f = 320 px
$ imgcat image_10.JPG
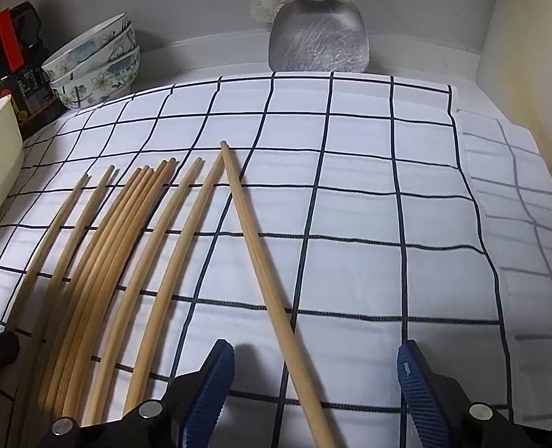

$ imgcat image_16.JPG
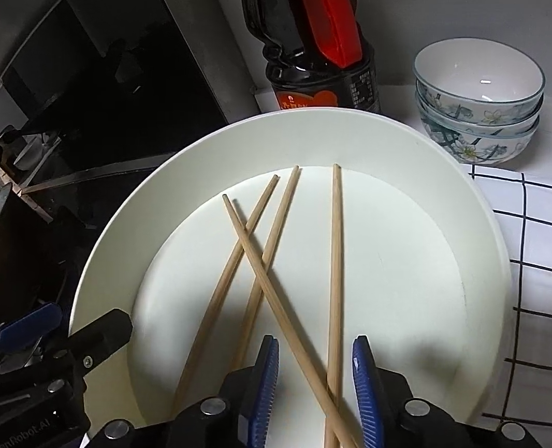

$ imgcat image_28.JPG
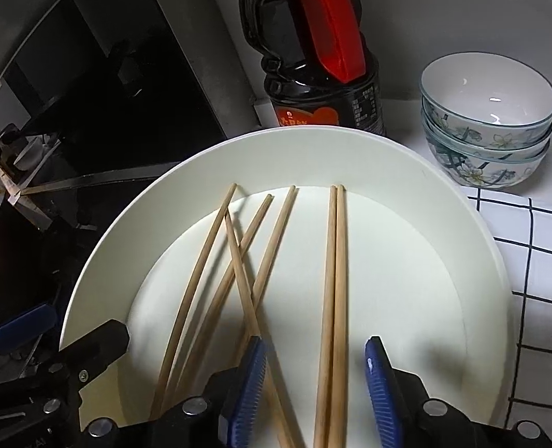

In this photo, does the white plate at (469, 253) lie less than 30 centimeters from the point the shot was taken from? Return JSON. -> {"result": true}
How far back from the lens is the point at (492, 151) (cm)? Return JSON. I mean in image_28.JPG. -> {"result_cm": 18.9}
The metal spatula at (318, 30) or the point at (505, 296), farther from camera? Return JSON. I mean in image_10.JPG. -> {"result": "metal spatula at (318, 30)"}
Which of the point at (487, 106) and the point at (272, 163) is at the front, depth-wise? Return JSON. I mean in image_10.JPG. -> {"result": "point at (272, 163)"}
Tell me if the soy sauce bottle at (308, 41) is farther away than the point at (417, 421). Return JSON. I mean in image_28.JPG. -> {"result": true}
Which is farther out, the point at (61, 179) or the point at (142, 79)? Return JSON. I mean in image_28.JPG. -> {"result": "point at (61, 179)"}
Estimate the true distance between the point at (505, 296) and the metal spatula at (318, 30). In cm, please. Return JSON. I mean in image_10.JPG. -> {"result_cm": 25.7}
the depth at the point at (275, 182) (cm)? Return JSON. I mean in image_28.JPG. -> {"result_cm": 27.8}
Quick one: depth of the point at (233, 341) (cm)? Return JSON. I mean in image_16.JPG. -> {"result_cm": 20.7}
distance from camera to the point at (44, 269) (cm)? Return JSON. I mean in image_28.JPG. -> {"result_cm": 30.6}
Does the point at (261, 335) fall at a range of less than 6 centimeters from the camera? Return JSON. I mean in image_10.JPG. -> {"result": false}
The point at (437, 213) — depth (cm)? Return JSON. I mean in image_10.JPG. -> {"result_cm": 15.7}
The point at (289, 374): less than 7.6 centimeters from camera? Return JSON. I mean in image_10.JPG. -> {"result": false}
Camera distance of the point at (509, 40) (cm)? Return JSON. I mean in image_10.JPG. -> {"result_cm": 22.5}
